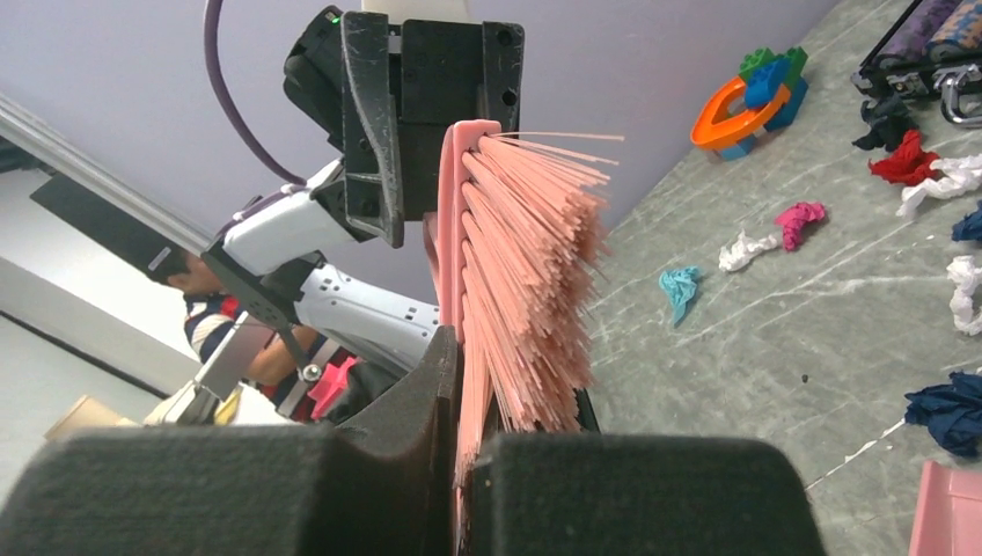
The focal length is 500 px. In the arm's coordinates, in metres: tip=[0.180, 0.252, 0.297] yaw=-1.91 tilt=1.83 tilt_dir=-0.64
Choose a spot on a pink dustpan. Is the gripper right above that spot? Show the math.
Pink dustpan: at (950, 516)
Going straight down, the gripper lands: below the image
Error right in the image ≈ 0.054 m
Error up in the image ≈ 0.056 m
Image right, in the arm's axes = (cos(yaw), sin(yaw)) = (cos(-1.91), sin(-1.91)) = (-0.333, -0.943)
Image up, in the arm's axes = (-sin(yaw), cos(yaw)) = (0.943, -0.333)
Move = error right × image right + error up × image up = 0.054 × (-0.333, -0.943) + 0.056 × (0.943, -0.333) = (0.035, -0.070) m
Target = tip + move = (0.180, 0.252) + (0.035, -0.070) = (0.215, 0.182) m
Distance to move = √(0.035² + (-0.070)²) = 0.078 m
Lined up (within 0.02 m)? 0.078 ≥ 0.02, so no
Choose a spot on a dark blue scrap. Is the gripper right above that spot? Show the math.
Dark blue scrap: at (946, 404)
Going straight down, the gripper lands: below the image
Error right in the image ≈ 0.094 m
Error up in the image ≈ 0.096 m
Image right, in the arm's axes = (cos(yaw), sin(yaw)) = (cos(-1.91), sin(-1.91)) = (-0.333, -0.943)
Image up, in the arm's axes = (-sin(yaw), cos(yaw)) = (0.943, -0.333)
Move = error right × image right + error up × image up = 0.094 × (-0.333, -0.943) + 0.096 × (0.943, -0.333) = (0.059, -0.121) m
Target = tip + move = (0.180, 0.252) + (0.059, -0.121) = (0.239, 0.131) m
Distance to move = √(0.059² + (-0.121)²) = 0.135 m
Lined up (within 0.02 m)? 0.135 ≥ 0.02, so no
